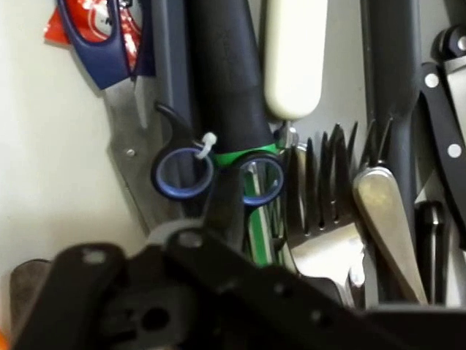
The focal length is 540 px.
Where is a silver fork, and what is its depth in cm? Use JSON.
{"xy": [323, 236], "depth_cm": 28.6}
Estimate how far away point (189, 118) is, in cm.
24.3
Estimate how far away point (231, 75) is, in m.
0.25
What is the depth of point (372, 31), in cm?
27.7
